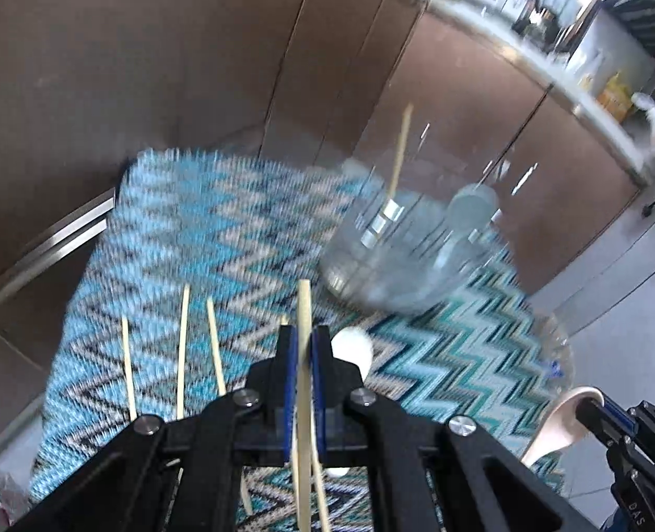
Say the depth of the spot at (133,362). In cm, please. Answer in JSON.
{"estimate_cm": 22.2}
For the spot at (224,296) and the spot at (326,162), which is farther from the camera? Answer in JSON.
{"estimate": "spot at (326,162)"}
What distance is the spot at (32,252) from the camera at (cm)? Answer in JSON.
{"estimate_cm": 26.0}
Farther one, the spot at (381,284) or the spot at (332,206)? Answer in JSON.
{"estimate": "spot at (332,206)"}
